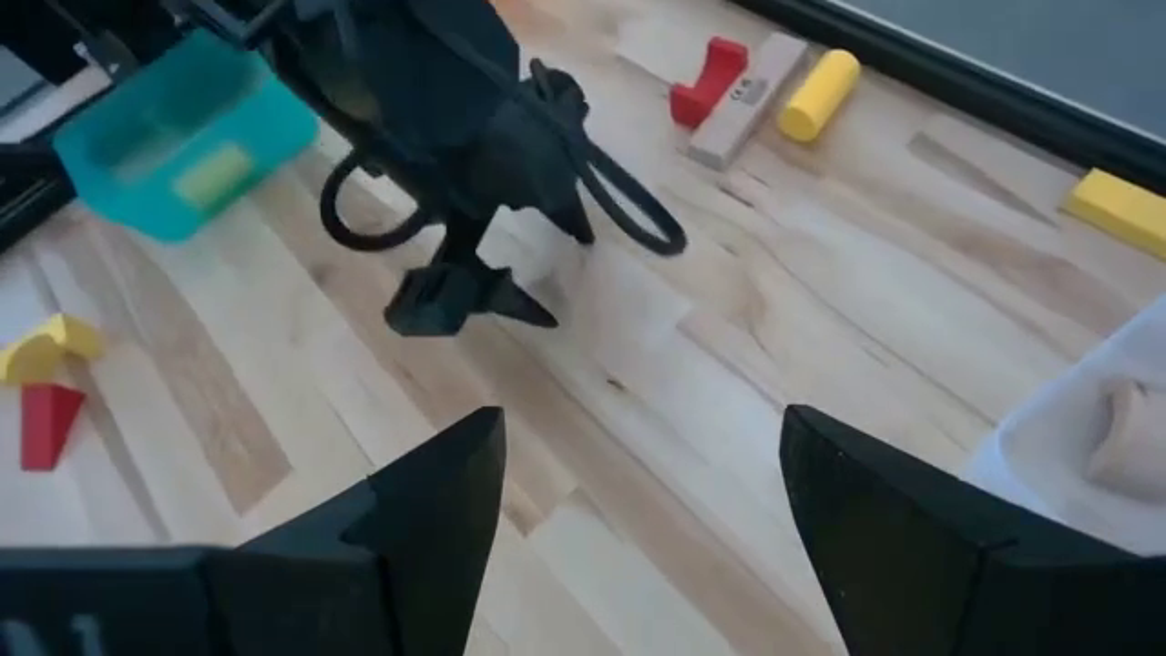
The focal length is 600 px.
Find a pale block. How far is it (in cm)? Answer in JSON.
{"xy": [1114, 438], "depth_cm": 29.6}
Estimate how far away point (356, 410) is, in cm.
40.4
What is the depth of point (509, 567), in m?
0.339
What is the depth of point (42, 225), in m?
0.562
